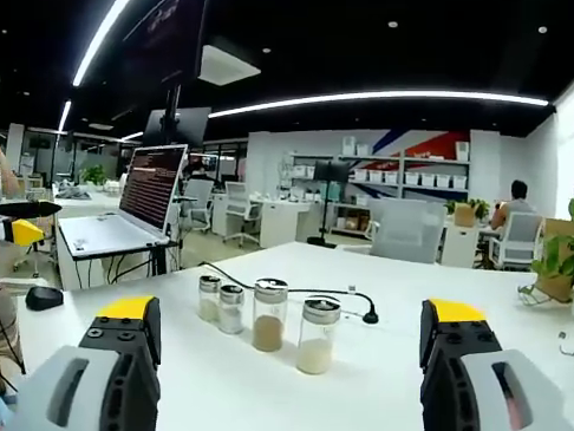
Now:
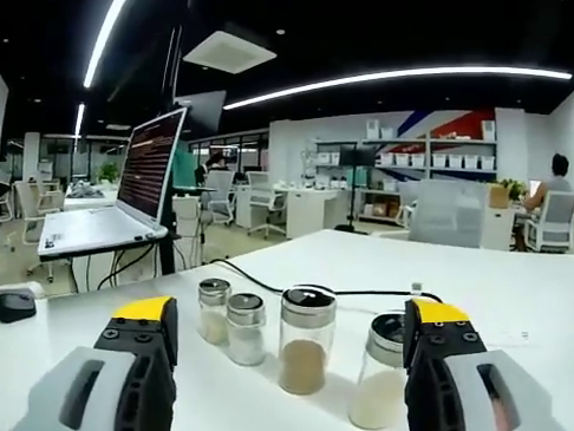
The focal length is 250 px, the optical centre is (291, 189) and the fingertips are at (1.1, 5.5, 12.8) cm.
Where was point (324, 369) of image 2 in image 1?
[281, 335]
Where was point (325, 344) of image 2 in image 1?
[281, 317]
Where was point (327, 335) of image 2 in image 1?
[283, 311]
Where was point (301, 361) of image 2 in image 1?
[267, 330]
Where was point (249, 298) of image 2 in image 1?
[233, 287]
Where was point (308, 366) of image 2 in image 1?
[271, 333]
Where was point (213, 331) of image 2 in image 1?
[207, 311]
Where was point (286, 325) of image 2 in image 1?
[258, 304]
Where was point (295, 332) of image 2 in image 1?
[263, 309]
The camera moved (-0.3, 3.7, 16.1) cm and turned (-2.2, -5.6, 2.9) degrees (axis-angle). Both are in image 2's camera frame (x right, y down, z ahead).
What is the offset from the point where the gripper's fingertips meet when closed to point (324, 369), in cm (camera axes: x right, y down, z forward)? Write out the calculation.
Match in image 1: (281, 335)
Lens distortion: too large to triangulate
Depth ≈ 21.3 cm
Right of the camera ≈ 3.4 cm
Down from the camera ≈ 19.0 cm
From the fingertips = (right, down, depth) - fingertips = (3.4, 19.0, 21.3) - (1.1, 5.5, 12.8) = (2.3, 13.5, 8.5) cm
Between the fingers? no
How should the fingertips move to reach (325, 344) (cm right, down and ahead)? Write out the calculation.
Match in image 1: (281, 317)
Lens distortion: too large to triangulate
Depth ≈ 20.6 cm
Right of the camera ≈ 3.2 cm
Down from the camera ≈ 14.9 cm
From the fingertips = (right, down, depth) - fingertips = (3.2, 14.9, 20.6) - (1.1, 5.5, 12.8) = (2.1, 9.4, 7.8) cm
Between the fingers? no
